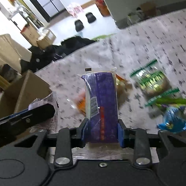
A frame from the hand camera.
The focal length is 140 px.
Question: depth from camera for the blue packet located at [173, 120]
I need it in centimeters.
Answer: Depth: 16.2 centimeters.

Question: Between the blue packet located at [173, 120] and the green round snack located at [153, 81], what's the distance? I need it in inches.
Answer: It's about 3.2 inches.

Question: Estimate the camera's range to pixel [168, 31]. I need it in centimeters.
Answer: It's about 27.3 centimeters away.

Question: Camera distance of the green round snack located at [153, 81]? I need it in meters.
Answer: The green round snack located at [153, 81] sits about 0.216 meters away.

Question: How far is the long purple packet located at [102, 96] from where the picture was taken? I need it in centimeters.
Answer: I'd estimate 14.3 centimeters.

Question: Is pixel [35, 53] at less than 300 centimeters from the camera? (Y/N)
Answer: Y

